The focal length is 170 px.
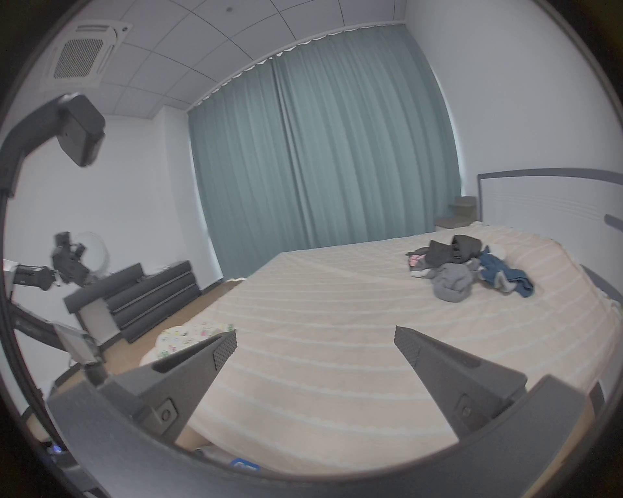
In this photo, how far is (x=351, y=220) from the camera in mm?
1720

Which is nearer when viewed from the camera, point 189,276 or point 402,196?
point 402,196

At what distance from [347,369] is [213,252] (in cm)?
267.7

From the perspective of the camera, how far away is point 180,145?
187.4 centimetres

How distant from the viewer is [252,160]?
6.066ft

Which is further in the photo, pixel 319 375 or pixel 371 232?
pixel 371 232

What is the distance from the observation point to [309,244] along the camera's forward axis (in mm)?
1919

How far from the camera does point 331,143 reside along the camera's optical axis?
156.0 centimetres

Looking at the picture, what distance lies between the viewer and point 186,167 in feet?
6.584

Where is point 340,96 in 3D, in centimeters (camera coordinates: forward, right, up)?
(137.7, 30.8, 162.0)

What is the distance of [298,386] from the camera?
0.341m

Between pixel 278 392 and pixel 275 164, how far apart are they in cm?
197.5

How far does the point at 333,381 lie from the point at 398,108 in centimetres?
213.3

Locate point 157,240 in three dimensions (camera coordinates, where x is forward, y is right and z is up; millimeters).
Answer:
(1689, -1969, 120)

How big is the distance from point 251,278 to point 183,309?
1.517 meters

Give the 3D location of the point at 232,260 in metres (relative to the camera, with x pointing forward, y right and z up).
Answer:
(2.419, -1.204, -0.169)

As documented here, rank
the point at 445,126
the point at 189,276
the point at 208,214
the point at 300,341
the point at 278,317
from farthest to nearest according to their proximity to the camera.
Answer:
the point at 208,214 > the point at 189,276 > the point at 445,126 > the point at 278,317 > the point at 300,341

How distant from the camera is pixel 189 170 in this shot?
6.750 ft

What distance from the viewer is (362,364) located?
0.369 metres

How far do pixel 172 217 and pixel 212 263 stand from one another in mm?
918

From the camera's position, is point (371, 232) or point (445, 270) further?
point (371, 232)

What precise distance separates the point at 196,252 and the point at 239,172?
4.300 ft

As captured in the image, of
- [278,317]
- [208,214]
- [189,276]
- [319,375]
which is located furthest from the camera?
[208,214]
